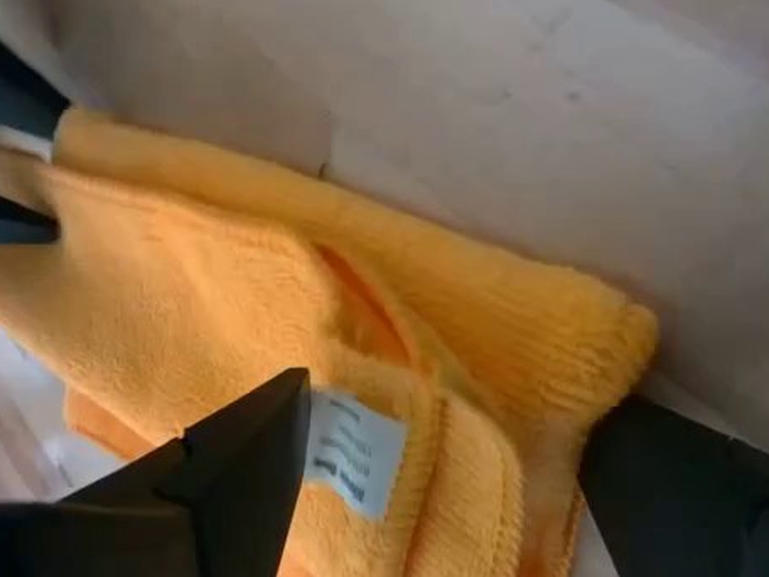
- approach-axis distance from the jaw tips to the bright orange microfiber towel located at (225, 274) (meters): 0.030
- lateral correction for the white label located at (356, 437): left
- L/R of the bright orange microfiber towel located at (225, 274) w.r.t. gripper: left
